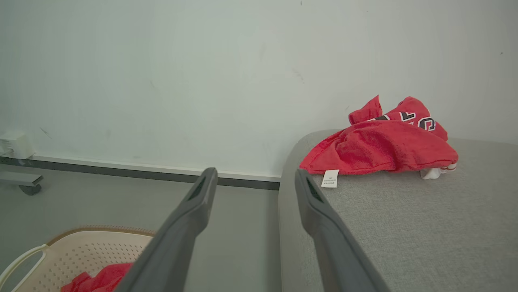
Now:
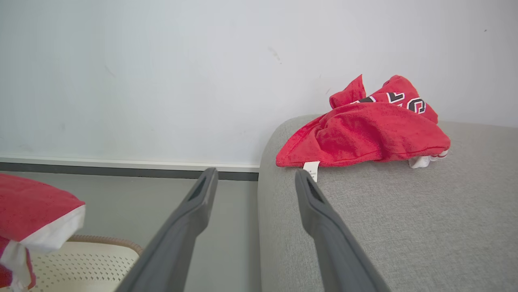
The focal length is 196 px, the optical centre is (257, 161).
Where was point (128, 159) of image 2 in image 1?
[161, 165]
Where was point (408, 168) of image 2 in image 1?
[420, 179]
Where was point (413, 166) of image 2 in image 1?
[424, 177]
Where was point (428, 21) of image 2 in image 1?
[444, 45]
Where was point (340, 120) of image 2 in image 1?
[358, 135]
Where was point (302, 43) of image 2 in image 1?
[325, 65]
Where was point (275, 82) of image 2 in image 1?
[298, 99]
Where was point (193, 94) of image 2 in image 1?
[224, 109]
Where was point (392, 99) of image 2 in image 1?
[404, 118]
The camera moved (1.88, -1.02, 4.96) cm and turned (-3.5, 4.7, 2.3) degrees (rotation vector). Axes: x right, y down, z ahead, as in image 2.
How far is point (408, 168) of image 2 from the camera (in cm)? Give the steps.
Same point in image 1: (420, 179)
Lens distortion: too large to triangulate
Depth ≈ 26.0 cm
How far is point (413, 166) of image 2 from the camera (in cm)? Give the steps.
Same point in image 1: (424, 177)
Lens distortion: too large to triangulate
Depth ≈ 25.7 cm
